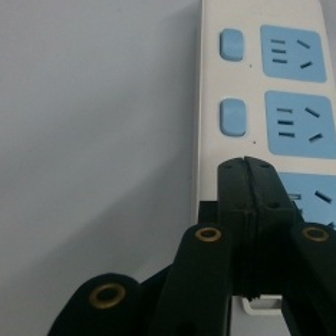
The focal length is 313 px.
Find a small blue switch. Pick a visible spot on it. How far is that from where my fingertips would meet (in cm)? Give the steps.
Where the fingertips would meet: at (240, 184), depth ≈ 11.4 cm
Small blue switch: at (233, 118), depth ≈ 14.3 cm
Ahead = object depth - fingertip depth = 14.3 - 11.4 = 2.9 cm
Right of the fingertips ≈ -0.1 cm
Down from the fingertips ≈ -2.8 cm
Total distance = sqrt(ahead^2 + right^2 + down^2) = sqrt(2.9^2 + (-0.1)^2 + (-2.8)^2) = 4.0 cm
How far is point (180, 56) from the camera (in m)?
0.186
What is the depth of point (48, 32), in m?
0.178
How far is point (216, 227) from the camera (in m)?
0.075
